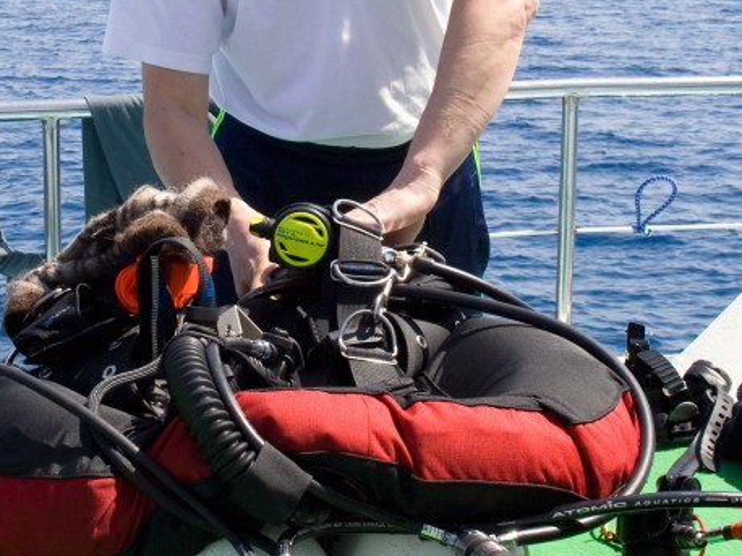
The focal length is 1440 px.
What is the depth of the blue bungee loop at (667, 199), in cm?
516.4
